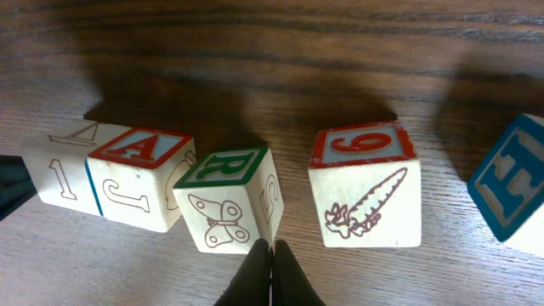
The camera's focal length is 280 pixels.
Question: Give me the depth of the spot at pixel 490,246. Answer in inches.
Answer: Around 4.3 in.

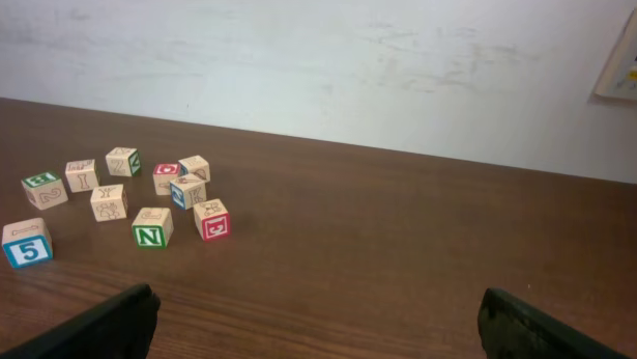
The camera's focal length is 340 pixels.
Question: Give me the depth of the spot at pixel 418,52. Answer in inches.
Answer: Around 21.3 in.

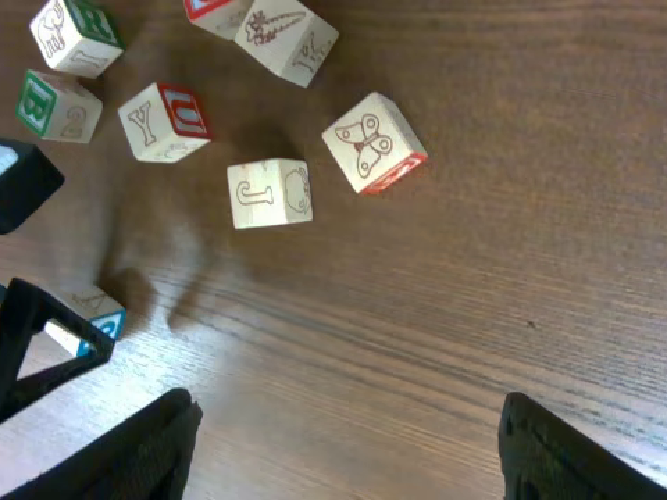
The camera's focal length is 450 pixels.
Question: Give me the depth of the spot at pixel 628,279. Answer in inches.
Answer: Around 7.1 in.

